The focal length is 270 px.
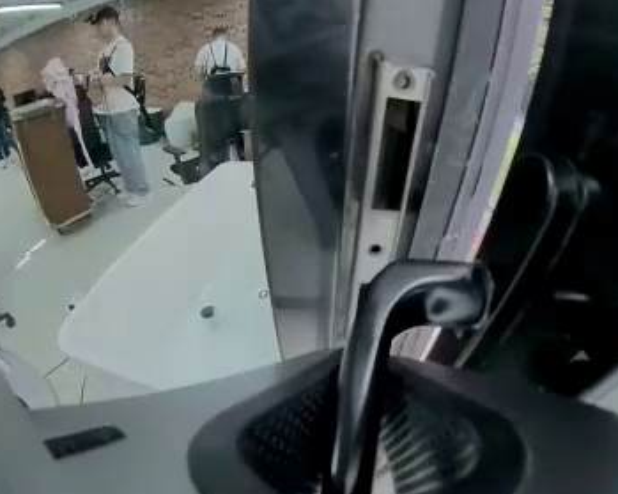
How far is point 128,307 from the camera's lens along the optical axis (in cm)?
72.6

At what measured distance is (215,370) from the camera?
60.5cm

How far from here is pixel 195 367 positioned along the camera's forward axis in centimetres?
60.9

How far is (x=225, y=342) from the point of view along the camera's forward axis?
66.4cm

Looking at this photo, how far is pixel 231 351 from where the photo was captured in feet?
2.120

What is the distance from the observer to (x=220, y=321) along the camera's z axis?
2.335 feet

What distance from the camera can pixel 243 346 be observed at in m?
0.658

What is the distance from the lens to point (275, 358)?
63.6cm
